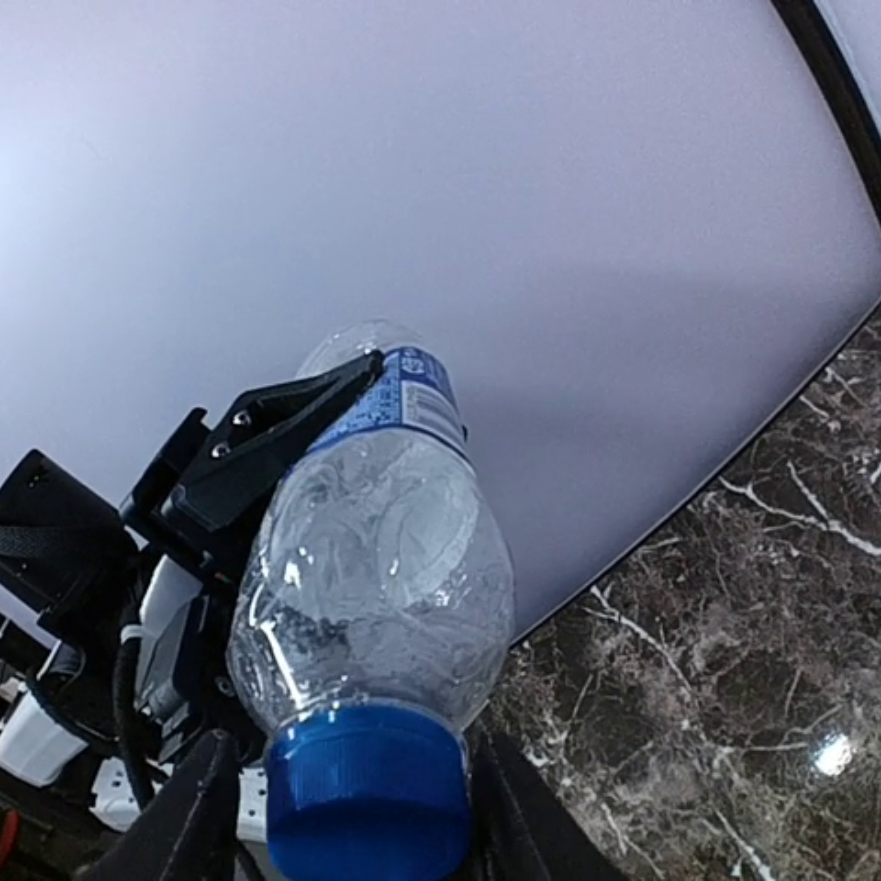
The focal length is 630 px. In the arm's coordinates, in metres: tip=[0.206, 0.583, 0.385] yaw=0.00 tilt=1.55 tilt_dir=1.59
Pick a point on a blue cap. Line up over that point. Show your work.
Blue cap: at (368, 790)
Spot straight below the gripper: (356, 761)
Error right in the image ~ 0.012 m
Error up in the image ~ -0.016 m
Image right, in the arm's axes = (cos(yaw), sin(yaw)) = (cos(0.00), sin(0.00)) = (1.000, 0.000)
Image up, in the arm's axes = (-sin(yaw), cos(yaw)) = (0.000, 1.000)
Move = error right * image right + error up * image up = 0.012 * (1.000, 0.000) + (-0.016) * (0.000, 1.000) = (0.012, -0.016) m
Target = tip + move = (0.206, 0.583) + (0.012, -0.016) = (0.218, 0.567) m
Distance to move = sqrt(0.012**2 + (-0.016)**2) = 0.02000 m
Lined up to begin with (within 0.02 m)? 0.02000 >= 0.02, so no
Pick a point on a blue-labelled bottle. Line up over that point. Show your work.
Blue-labelled bottle: at (373, 628)
Spot straight below the gripper: (356, 761)
Error right in the image ~ 0.012 m
Error up in the image ~ 0.017 m
Image right, in the arm's axes = (cos(yaw), sin(yaw)) = (cos(0.00), sin(0.00)) = (1.000, 0.000)
Image up, in the arm's axes = (-sin(yaw), cos(yaw)) = (0.000, 1.000)
Move = error right * image right + error up * image up = 0.012 * (1.000, 0.000) + 0.017 * (0.000, 1.000) = (0.012, 0.017) m
Target = tip + move = (0.206, 0.583) + (0.012, 0.017) = (0.218, 0.600) m
Distance to move = sqrt(0.012**2 + 0.017**2) = 0.021 m
Lined up to begin with (within 0.02 m)? 0.021 >= 0.02, so no
